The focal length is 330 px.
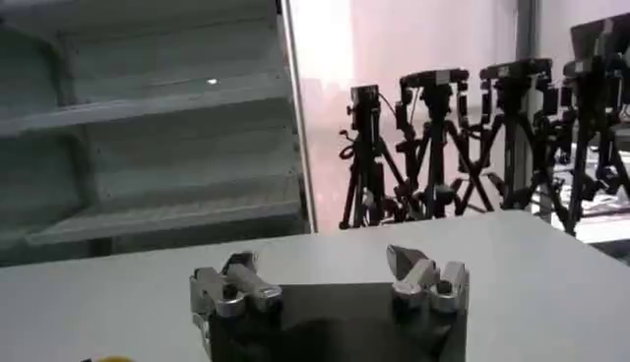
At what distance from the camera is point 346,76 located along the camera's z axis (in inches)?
54.47

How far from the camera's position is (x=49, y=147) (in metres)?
1.21

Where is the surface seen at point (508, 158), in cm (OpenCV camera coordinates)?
(68.4, -10.3, 116.9)

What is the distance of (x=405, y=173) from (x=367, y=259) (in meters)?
0.86

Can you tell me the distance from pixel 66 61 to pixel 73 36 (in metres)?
0.10

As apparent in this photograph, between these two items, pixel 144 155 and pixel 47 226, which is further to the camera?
pixel 144 155

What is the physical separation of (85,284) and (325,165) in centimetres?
98.3

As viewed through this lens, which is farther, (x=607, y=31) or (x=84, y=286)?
(x=607, y=31)

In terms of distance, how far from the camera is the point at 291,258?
0.54 metres

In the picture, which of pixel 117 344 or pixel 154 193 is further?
pixel 154 193

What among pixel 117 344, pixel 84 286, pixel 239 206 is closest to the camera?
pixel 117 344

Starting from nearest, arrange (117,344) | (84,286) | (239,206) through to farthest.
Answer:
(117,344) < (84,286) < (239,206)

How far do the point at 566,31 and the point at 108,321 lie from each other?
198.0cm

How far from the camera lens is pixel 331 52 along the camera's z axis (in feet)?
4.48

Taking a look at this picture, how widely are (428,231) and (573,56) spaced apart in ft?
4.94

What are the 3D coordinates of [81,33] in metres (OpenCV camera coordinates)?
(-0.929, -0.599, 1.260)

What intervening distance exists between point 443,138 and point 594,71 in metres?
0.52

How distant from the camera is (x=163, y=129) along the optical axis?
1.33 metres

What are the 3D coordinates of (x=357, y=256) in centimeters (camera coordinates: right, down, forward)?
(6.2, 11.0, 52.1)

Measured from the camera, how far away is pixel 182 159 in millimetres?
1363

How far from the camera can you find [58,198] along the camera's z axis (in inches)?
47.92

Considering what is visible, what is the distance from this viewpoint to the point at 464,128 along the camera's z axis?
4.072 feet

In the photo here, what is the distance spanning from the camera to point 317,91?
1361 mm
